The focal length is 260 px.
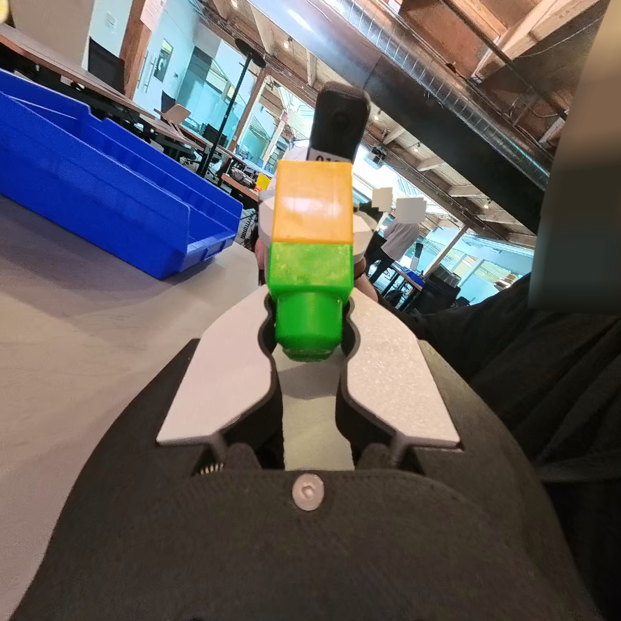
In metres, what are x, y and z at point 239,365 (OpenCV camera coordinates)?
(-0.022, 0.017, 0.081)

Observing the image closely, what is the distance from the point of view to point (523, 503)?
51 mm

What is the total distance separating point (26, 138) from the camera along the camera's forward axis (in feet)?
0.830

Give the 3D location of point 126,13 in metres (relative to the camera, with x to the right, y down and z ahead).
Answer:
(-3.321, -5.357, 4.698)

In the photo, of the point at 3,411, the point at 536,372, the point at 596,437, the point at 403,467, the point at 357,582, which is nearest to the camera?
the point at 357,582

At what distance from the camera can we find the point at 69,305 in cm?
21.9

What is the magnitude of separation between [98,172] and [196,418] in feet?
1.039

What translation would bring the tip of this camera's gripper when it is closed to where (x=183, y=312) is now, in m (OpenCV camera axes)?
(-0.143, 0.013, 0.153)

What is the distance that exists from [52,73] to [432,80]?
3442 millimetres

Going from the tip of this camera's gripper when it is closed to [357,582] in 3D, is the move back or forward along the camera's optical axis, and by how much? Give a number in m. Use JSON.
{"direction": "back", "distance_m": 0.104}

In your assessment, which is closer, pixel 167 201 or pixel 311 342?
pixel 311 342

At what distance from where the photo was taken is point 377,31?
2.790 m

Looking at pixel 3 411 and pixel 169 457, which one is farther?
pixel 3 411

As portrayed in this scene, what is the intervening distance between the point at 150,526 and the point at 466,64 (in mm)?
4724

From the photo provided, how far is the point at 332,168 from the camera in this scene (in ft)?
0.353

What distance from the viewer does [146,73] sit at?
4.666 meters

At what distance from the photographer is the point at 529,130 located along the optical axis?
134.54 inches

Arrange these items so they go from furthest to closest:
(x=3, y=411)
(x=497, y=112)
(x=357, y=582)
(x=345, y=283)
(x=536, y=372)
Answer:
1. (x=497, y=112)
2. (x=536, y=372)
3. (x=3, y=411)
4. (x=345, y=283)
5. (x=357, y=582)

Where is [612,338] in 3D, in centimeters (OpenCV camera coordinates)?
(26.8, 2.5, 23.1)

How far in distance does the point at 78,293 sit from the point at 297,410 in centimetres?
23.0

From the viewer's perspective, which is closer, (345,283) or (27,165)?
(345,283)

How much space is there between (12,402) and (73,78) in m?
2.398

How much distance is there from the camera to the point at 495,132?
311.4 cm

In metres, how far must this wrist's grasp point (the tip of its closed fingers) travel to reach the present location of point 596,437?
0.250

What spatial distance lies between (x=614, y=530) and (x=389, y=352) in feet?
0.718

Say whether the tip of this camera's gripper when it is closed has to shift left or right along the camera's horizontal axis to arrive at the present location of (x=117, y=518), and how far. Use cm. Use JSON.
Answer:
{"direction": "left", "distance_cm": 3.6}

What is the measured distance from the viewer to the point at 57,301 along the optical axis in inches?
8.50
